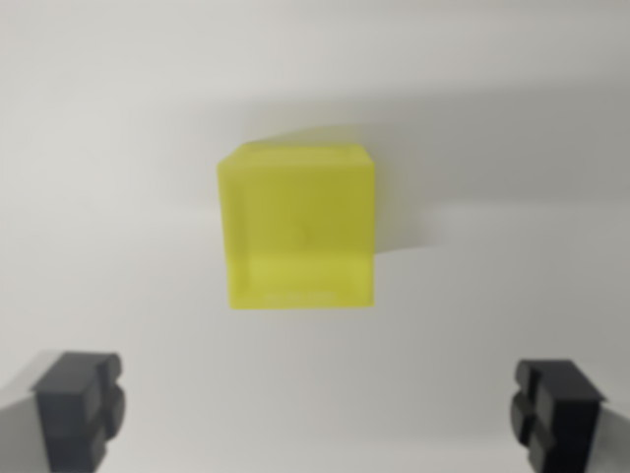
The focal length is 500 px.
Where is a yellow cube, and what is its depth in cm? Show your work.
Position in the image: (296, 202)
Opposite edges: (223, 225), (373, 225)
Apparent span = 373 - 223 = 150 px
True span ≈ 5.3 cm
Depth = focal length * true span / apparent span = 500 * 5.3 / 150 = 17.7 cm
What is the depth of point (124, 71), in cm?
21.1
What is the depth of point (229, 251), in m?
0.178
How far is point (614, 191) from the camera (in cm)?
22.4
